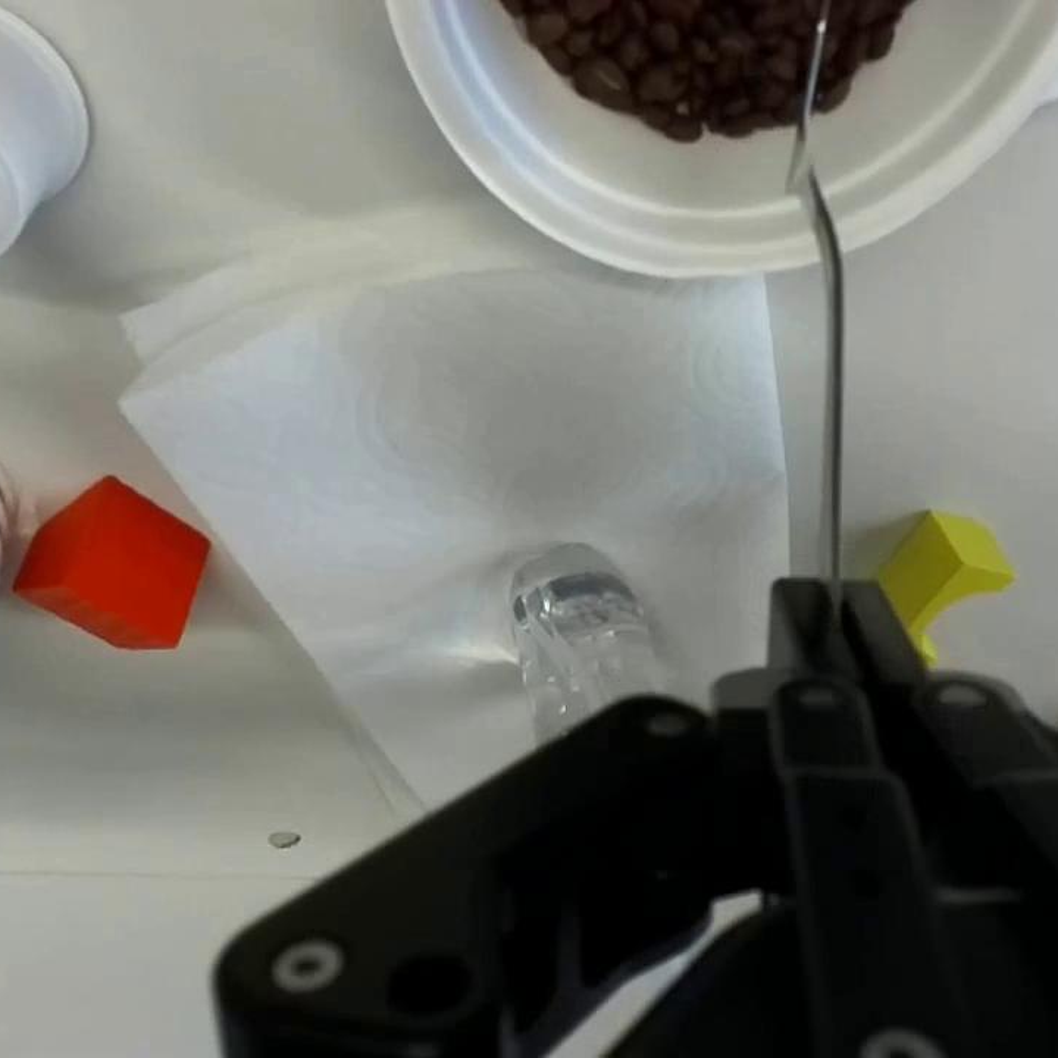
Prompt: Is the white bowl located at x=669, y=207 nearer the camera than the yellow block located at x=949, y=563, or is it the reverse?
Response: The white bowl

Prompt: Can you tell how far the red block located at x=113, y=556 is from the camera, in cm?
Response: 32.2 centimeters

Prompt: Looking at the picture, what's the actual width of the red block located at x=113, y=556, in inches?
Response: 1.9 inches

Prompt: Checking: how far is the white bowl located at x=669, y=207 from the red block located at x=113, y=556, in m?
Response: 0.193 meters

